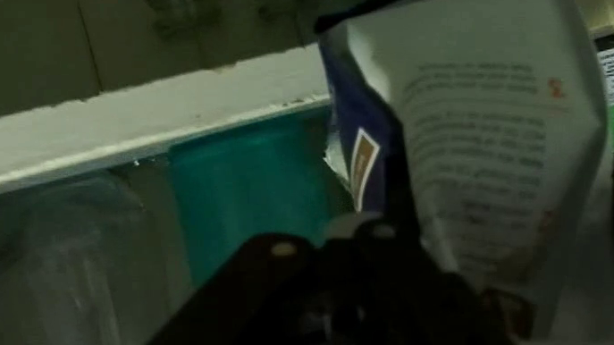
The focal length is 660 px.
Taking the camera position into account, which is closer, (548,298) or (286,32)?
(548,298)

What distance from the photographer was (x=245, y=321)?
3.98 inches

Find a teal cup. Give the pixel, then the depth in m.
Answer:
(250, 188), 0.317 m

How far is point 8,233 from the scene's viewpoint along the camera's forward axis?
35.4 cm

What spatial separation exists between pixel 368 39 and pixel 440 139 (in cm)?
3.4

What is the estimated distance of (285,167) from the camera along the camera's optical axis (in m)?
0.323

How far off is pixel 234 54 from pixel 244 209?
0.804 ft

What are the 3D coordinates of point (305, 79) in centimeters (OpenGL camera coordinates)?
(0.0, 3.5, -24.8)

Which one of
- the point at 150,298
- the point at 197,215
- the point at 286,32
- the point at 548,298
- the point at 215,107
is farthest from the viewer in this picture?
the point at 286,32

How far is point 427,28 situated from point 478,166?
4.1cm

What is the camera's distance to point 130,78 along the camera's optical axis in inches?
21.13

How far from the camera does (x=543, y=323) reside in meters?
0.142

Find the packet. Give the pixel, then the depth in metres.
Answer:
[492,98], 0.156 metres

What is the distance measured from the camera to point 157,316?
38.5 cm

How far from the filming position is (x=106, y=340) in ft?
1.189

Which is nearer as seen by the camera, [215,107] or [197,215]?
[215,107]

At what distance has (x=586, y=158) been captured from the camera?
14.8 cm

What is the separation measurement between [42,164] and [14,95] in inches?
12.95

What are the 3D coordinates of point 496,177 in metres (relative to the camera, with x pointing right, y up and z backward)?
(0.044, -0.001, -0.150)
